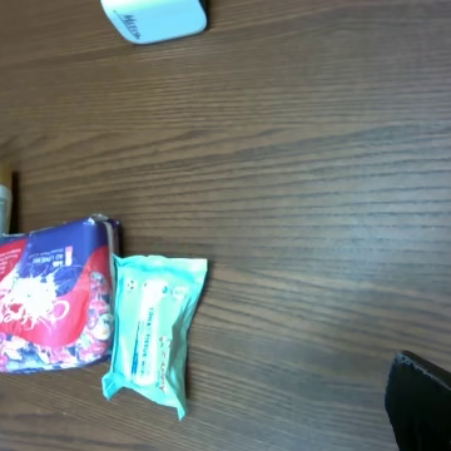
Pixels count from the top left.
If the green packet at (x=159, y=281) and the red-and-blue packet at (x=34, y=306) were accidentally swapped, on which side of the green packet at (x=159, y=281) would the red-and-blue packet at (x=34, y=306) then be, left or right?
right
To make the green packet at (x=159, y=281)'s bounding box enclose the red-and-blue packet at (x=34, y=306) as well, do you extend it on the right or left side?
left
